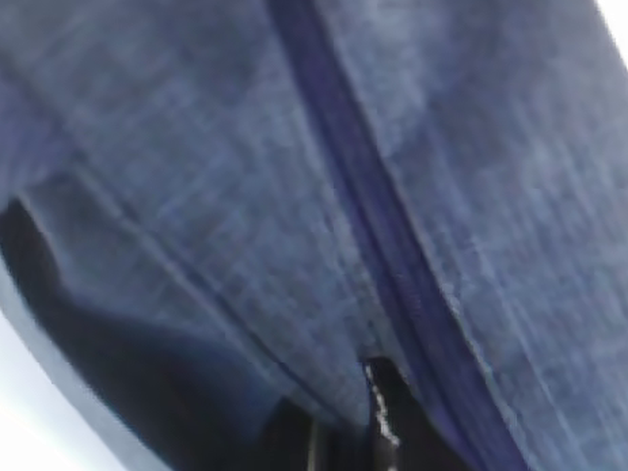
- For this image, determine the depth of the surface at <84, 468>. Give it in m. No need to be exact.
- around 0.24 m
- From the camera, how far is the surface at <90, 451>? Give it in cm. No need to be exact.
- around 24 cm
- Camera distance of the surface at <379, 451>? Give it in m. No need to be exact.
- around 0.09 m
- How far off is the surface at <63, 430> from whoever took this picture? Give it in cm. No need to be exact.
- around 24 cm
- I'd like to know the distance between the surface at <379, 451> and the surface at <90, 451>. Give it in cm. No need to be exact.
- around 19 cm
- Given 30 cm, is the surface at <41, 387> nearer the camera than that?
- yes
